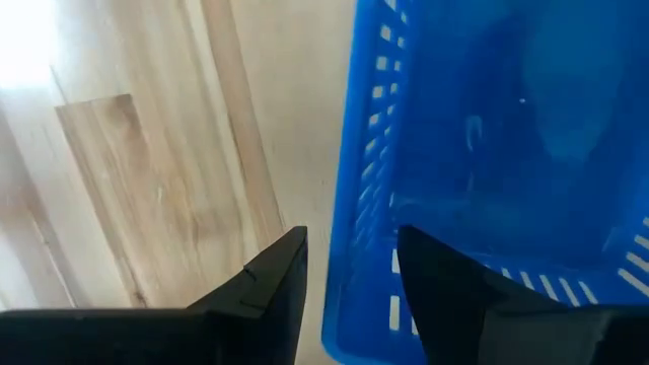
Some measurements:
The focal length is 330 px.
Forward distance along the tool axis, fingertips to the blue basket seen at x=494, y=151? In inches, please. 1.1in
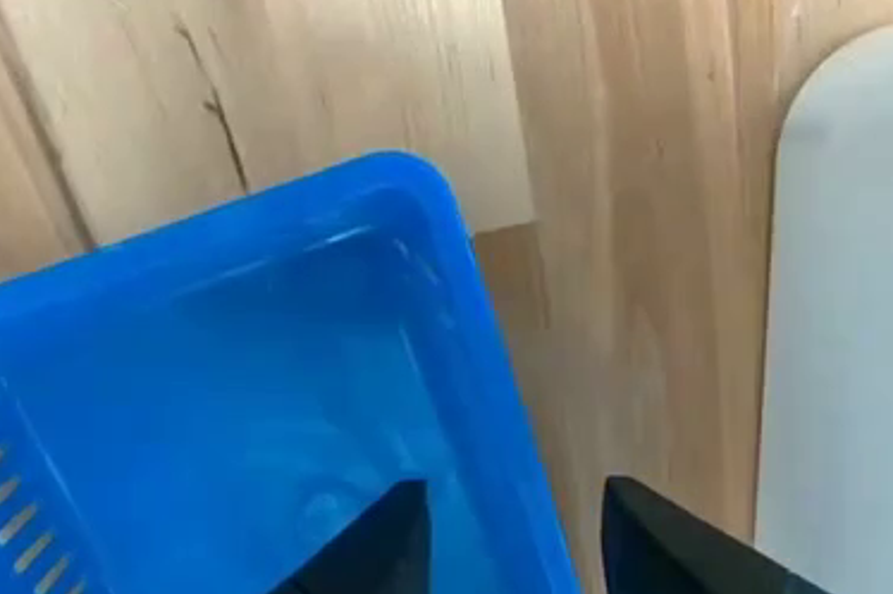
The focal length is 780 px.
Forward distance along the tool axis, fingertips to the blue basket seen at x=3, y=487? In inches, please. 1.8in
